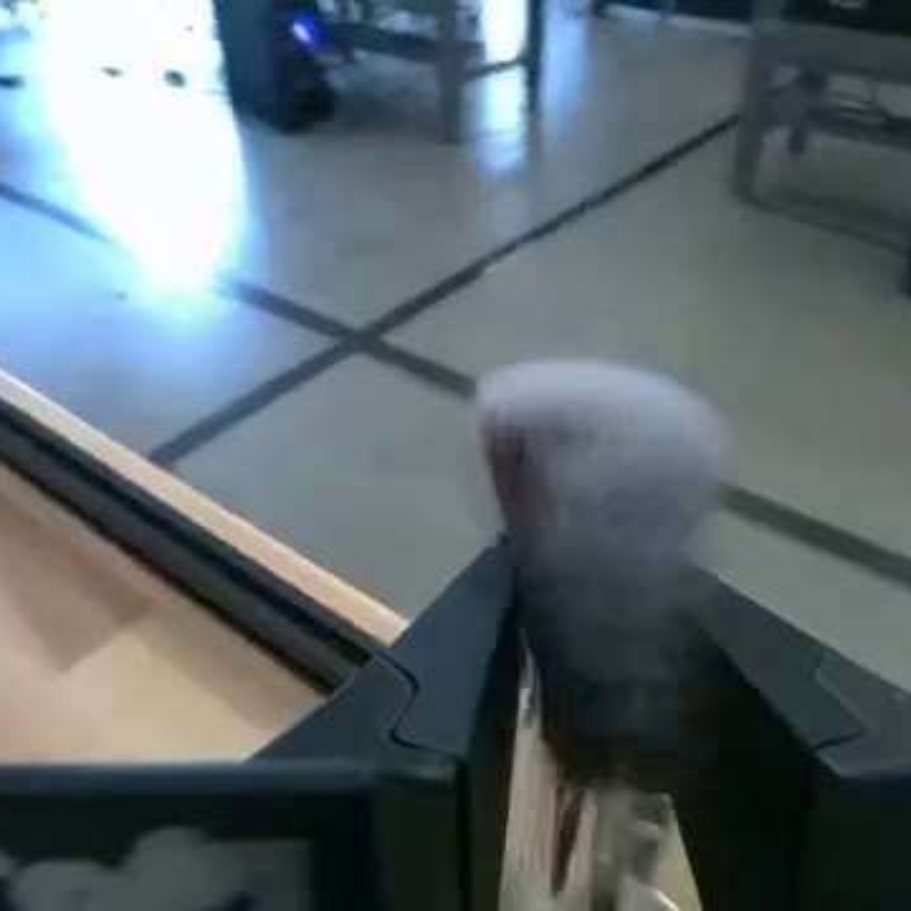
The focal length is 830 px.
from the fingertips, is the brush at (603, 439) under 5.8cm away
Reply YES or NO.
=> YES.
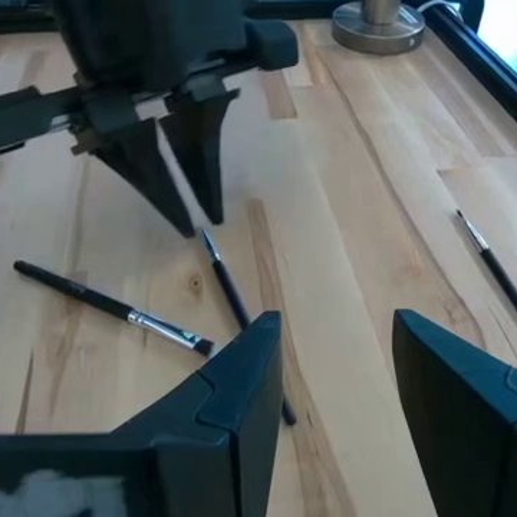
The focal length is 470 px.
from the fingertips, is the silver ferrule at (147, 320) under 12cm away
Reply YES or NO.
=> NO.
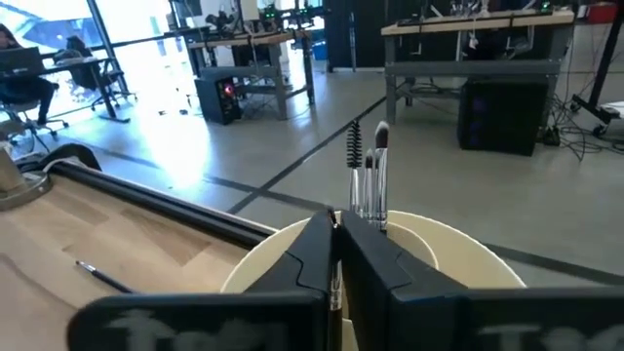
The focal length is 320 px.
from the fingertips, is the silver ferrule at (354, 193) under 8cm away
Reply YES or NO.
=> YES.
